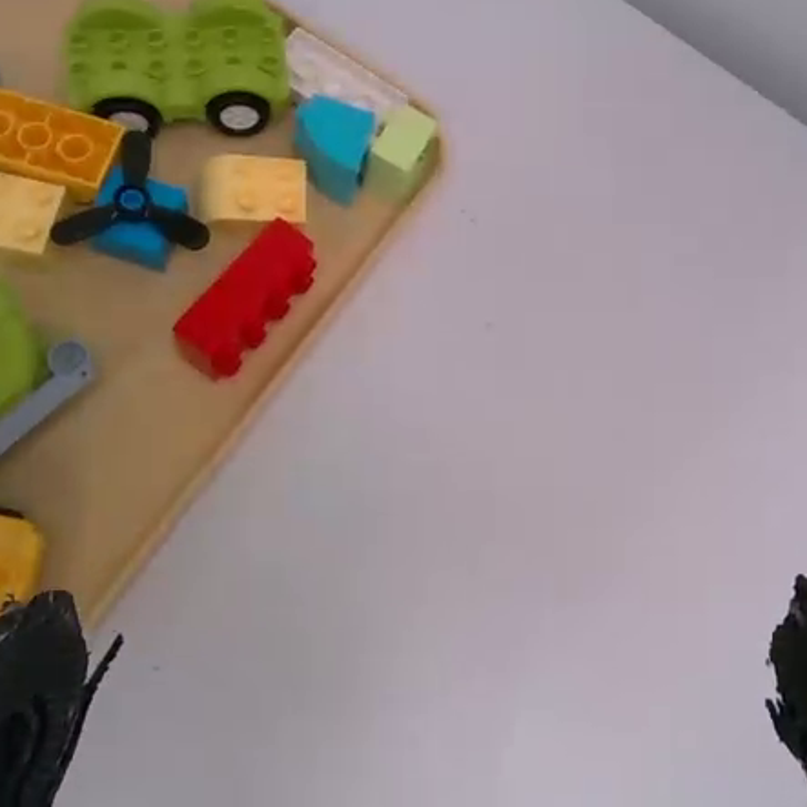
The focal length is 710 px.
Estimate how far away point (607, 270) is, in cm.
35.6
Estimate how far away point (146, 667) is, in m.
0.26
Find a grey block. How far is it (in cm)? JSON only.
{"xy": [70, 361], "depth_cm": 25.8}
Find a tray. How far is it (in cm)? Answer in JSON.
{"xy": [106, 478], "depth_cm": 27.7}
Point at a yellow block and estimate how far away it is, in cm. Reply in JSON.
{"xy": [4, 132], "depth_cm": 29.1}
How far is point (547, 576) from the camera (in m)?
0.30
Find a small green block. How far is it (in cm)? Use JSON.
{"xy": [398, 161], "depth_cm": 31.2}
